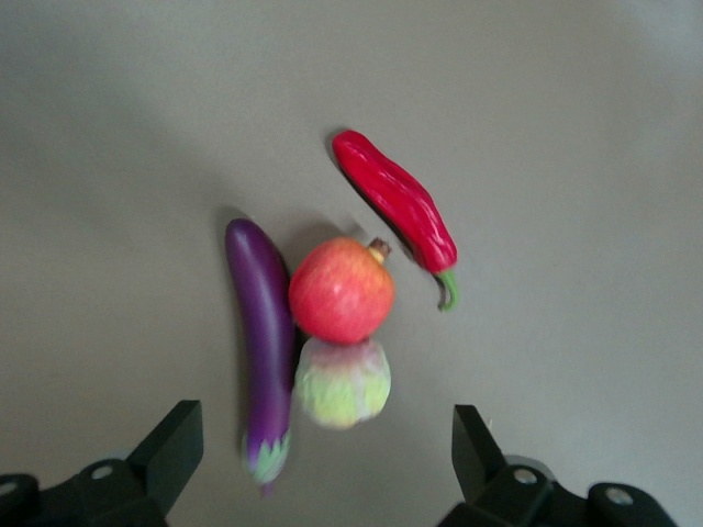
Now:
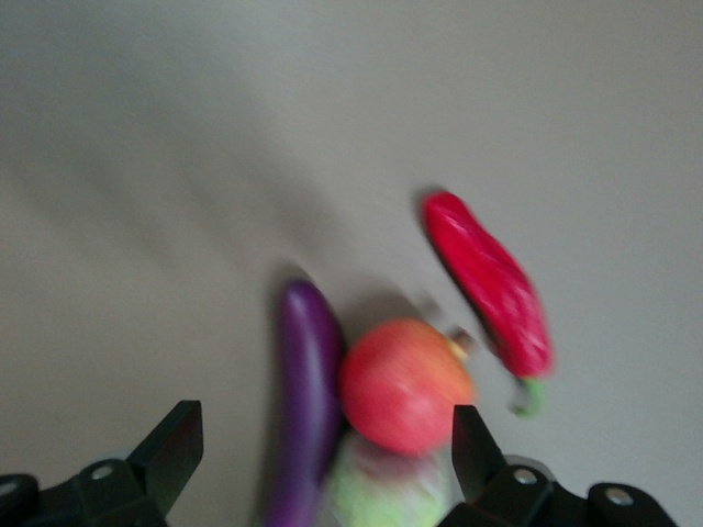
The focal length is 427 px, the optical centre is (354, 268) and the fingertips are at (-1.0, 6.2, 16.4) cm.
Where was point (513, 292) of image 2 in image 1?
[415, 203]
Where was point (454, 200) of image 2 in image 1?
[356, 135]
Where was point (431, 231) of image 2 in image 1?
[341, 163]
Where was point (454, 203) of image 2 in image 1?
[356, 138]
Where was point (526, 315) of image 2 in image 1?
[429, 220]
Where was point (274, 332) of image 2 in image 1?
[226, 267]
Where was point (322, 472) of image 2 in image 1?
[290, 379]
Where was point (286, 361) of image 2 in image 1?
[241, 289]
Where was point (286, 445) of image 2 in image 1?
[254, 360]
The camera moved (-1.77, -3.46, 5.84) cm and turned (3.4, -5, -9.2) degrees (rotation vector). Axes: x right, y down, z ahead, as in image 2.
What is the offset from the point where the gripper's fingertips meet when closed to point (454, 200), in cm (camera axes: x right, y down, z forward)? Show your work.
Same point in image 1: (356, 135)
Lens distortion: small
Corrected for the turn = (356, 135) rotated by (-3.4, 5, 9.2) degrees = (412, 166)
Parallax in x = 412 - 454 = -42 px
Pixels from centre = 412 - 354 = 58 px
Depth = (focal length * move right - pixels from centre * move ahead) / parallax = (427 * (-1.77) - 58 * 5.84) / (-42) = (-755.79 - 338.72) / (-42) = -1094.51 / (-42) = 26.1 cm
Right of the camera = (x - centre x) * depth / focal length = (454 - 354) * 26.1 / 427 = 6.1 cm
Down from the camera = (y - centre y) * depth / focal length = (200 - 268) * 26.1 / 427 = -4.2 cm
Offset = (right, down, depth) - fingertips = (6.1, -4.2, 26.1) - (-1.0, 6.2, 16.4) = (7.1, -10.4, 9.7) cm
Would the fingertips close on that exact spot? no
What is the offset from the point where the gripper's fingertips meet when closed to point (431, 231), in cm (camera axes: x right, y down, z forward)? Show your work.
Same point in image 1: (341, 163)
Lens distortion: small
Corrected for the turn = (341, 163) rotated by (-3.4, 5, 9.2) degrees = (393, 191)
Parallax in y = 191 - 231 = -40 px
Pixels from centre = 191 - 268 = -77 px
Depth = (focal length * move down - pixels from centre * move ahead) / parallax = (427 * (-3.46) - (-77) * 5.84) / (-40) = (-1477.42 - (-449.68)) / (-40) = -1027.74 / (-40) = 25.7 cm
Right of the camera = (x - centre x) * depth / focal length = (431 - 354) * 25.7 / 427 = 4.6 cm
Down from the camera = (y - centre y) * depth / focal length = (231 - 268) * 25.7 / 427 = -2.2 cm
Offset = (right, down, depth) - fingertips = (4.6, -2.2, 25.7) - (-1.0, 6.2, 16.4) = (5.6, -8.4, 9.3) cm
Would the fingertips close on that exact spot? no
